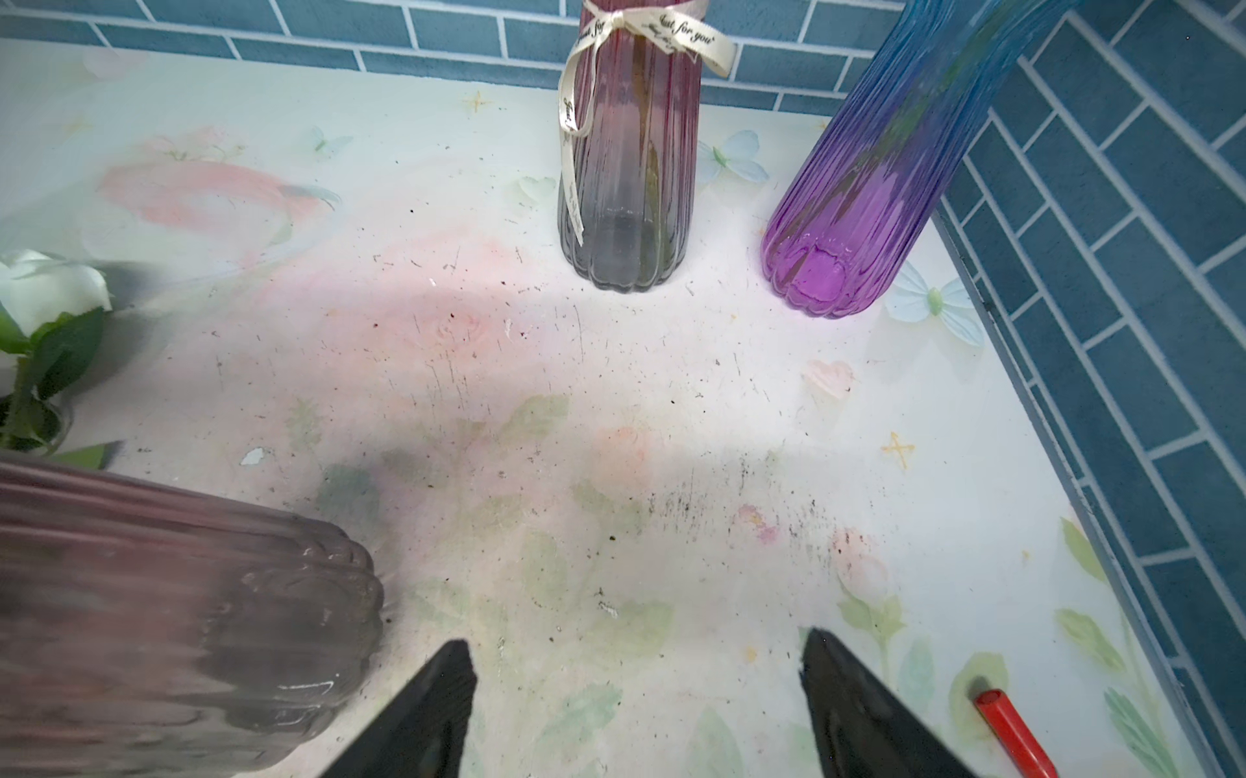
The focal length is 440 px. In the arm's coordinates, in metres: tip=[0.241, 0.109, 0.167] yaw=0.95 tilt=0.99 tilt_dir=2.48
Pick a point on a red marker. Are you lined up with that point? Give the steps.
Red marker: at (993, 703)
Where the gripper would land if lowered straight down: (610, 668)
Error right in the image ≈ 0.209 m
Error up in the image ≈ -0.018 m
Image right, in the arm's axes = (cos(yaw), sin(yaw)) = (cos(0.95), sin(0.95)) = (0.582, 0.813)
Image up, in the arm's axes = (-sin(yaw), cos(yaw)) = (-0.813, 0.582)
Move = error right × image right + error up × image up = 0.209 × (0.582, 0.813) + (-0.018) × (-0.813, 0.582) = (0.136, 0.159) m
Goal = tip + move = (0.241, 0.109) + (0.136, 0.159) = (0.377, 0.268) m
Length of the move = √(0.136² + 0.159²) = 0.209 m
Lined up (within 0.02 m)? 0.209 ≥ 0.02, so no
